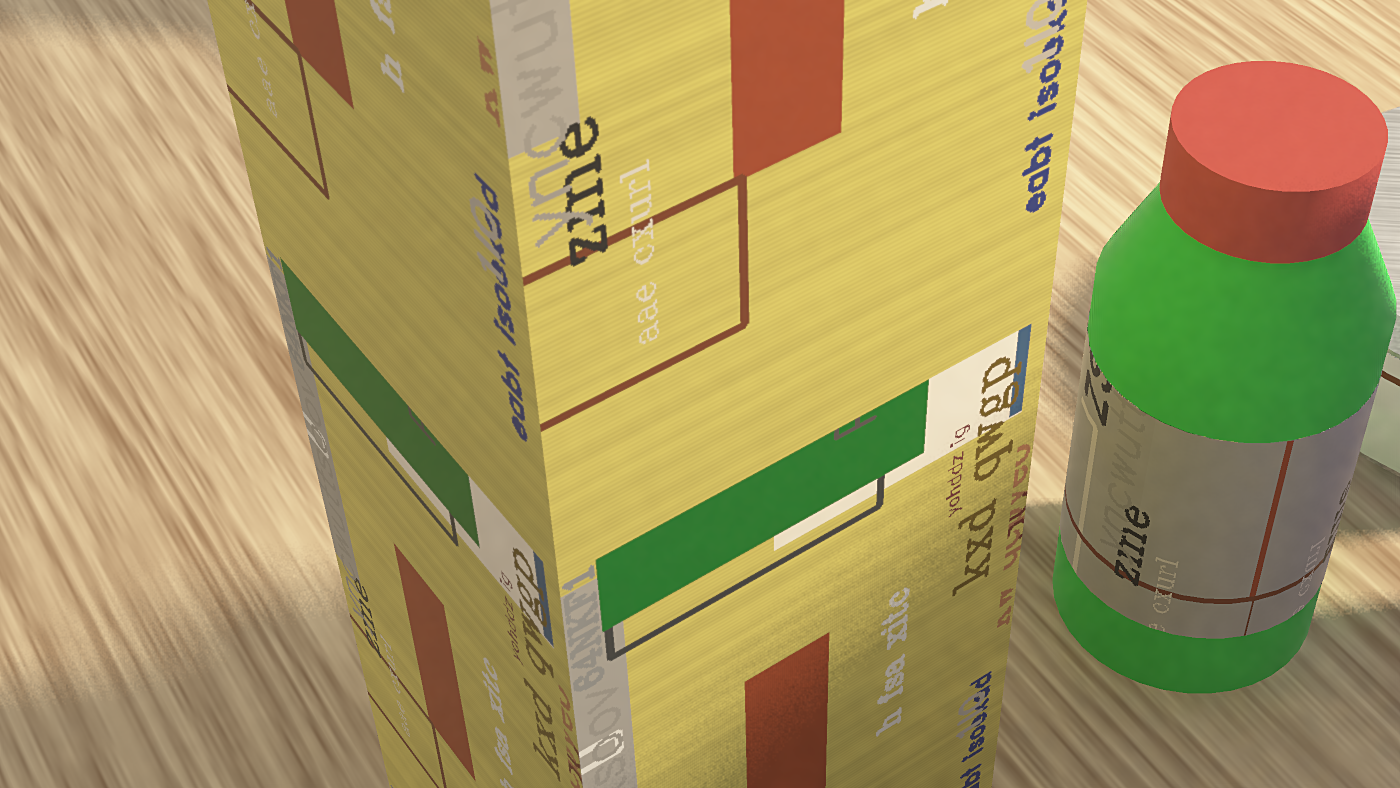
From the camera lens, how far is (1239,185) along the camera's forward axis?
11.33 inches

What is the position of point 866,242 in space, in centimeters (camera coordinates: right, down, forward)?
(1.7, -1.5, 21.2)

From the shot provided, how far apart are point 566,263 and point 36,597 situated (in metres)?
0.22

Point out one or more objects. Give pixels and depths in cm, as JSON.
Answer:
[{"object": "bottle", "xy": [1227, 383], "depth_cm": 30.3}]

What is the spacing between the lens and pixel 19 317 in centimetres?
42.8

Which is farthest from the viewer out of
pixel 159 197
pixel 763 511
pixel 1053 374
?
pixel 159 197

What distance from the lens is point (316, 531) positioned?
0.39 meters

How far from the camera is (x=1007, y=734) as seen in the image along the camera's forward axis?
34.9cm

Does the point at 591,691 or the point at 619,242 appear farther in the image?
the point at 591,691

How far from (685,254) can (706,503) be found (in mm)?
36

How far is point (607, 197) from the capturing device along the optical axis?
185mm

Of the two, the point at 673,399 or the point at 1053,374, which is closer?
the point at 673,399

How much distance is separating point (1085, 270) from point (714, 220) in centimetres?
24.6

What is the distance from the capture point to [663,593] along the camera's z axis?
0.744ft

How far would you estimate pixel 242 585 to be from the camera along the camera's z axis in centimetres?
37.6

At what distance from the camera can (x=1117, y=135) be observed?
1.509 ft

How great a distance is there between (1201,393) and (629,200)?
14.4 centimetres

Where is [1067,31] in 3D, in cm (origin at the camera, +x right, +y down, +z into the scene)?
(3.7, -3.6, 21.1)
